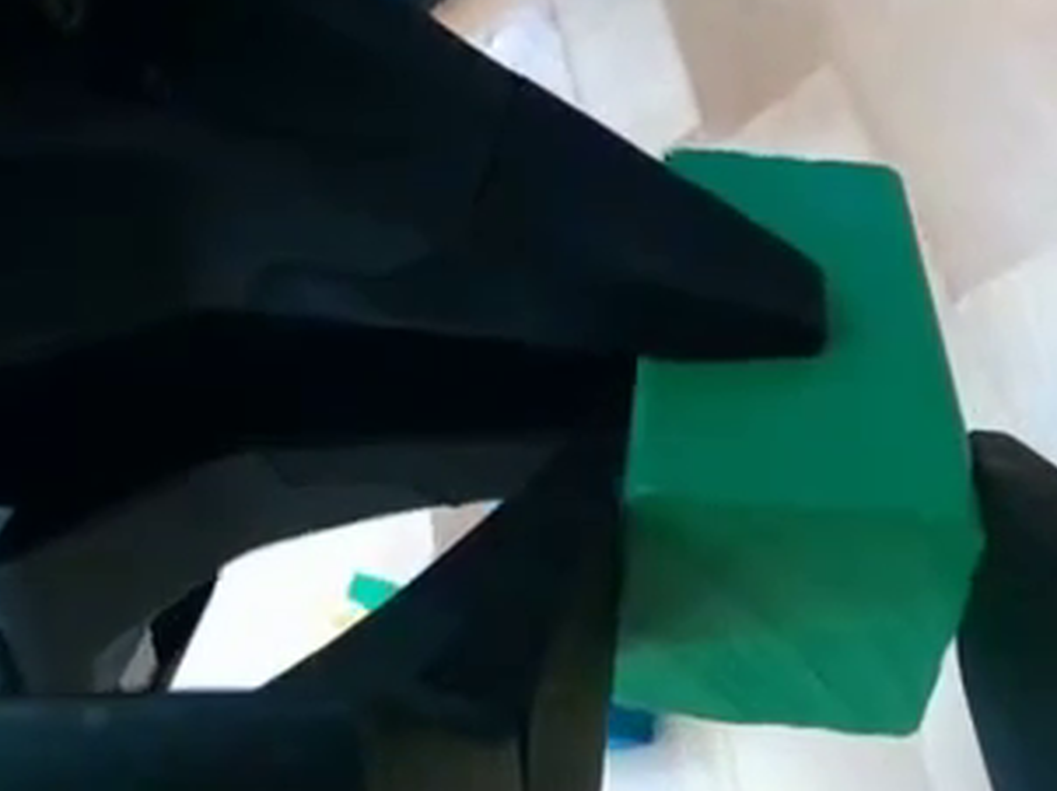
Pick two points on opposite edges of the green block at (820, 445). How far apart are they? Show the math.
Physical size ≈ 2.9 cm
Edge pixels: (630, 428), (968, 459)
Apparent size = √((968 - 630)² + (459 - 428)²) = 339 px
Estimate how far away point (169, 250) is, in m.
0.09
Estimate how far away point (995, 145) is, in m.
0.29
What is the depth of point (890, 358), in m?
0.11
